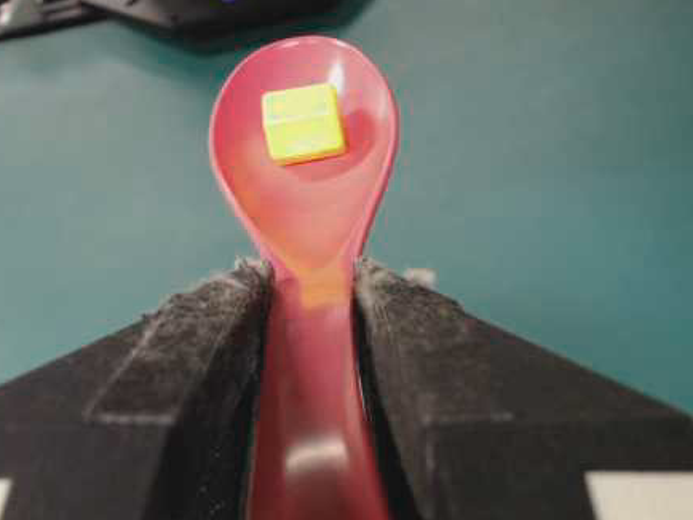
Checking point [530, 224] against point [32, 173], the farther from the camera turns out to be point [32, 173].
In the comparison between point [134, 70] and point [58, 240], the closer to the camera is point [58, 240].
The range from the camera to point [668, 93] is fifty-five centimetres.
